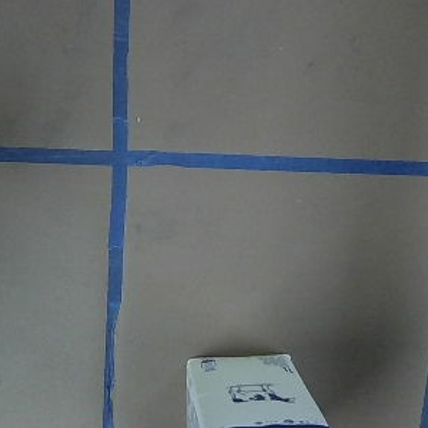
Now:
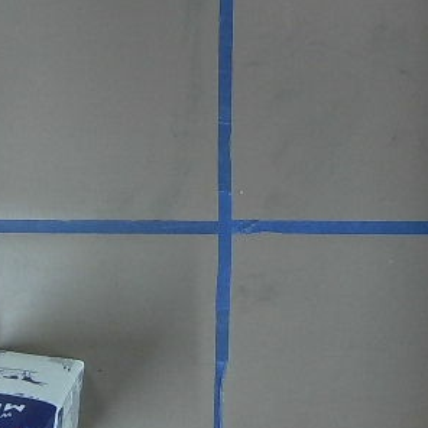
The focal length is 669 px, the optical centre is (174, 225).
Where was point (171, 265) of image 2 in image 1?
[59, 198]
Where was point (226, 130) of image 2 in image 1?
[122, 48]
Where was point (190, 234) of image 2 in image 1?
[80, 165]
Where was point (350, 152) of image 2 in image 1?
[261, 79]
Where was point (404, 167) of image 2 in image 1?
[319, 97]
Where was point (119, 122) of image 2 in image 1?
out of view
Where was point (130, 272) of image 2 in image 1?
[14, 205]
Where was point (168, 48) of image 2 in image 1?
out of view
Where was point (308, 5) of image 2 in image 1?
out of view
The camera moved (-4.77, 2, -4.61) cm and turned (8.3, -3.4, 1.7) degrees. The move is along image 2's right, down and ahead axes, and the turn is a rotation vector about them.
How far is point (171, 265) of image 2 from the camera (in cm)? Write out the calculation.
Same point in image 1: (59, 198)
Lens distortion: small
With the camera's turn undone = (59, 198) rotated by (-8.3, 3.4, -1.7) degrees = (100, 298)
Parallax in x = 100 − 171 = -71 px
Pixels from centre = 100 − 174 = -74 px
Depth = (focal length × move right − pixels from centre × move ahead) / parallax = (669 × (-4.77) − (-74) × (-4.61)) / (-71) = (-3191.13 − 341.14) / (-71) = -3532.27 / (-71) = 49.8 cm
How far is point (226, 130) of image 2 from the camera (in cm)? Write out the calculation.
Same point in image 1: (122, 48)
Lens distortion: small
With the camera's turn undone = (122, 48) rotated by (-8.3, 3.4, -1.7) degrees = (159, 150)
Parallax in x = 159 − 226 = -67 px
Pixels from centre = 159 − 174 = -15 px
Depth = (focal length × move right − pixels from centre × move ahead) / parallax = (669 × (-4.77) − (-15) × (-4.61)) / (-67) = (-3191.13 − 69.15) / (-67) = -3260.28 / (-67) = 48.7 cm
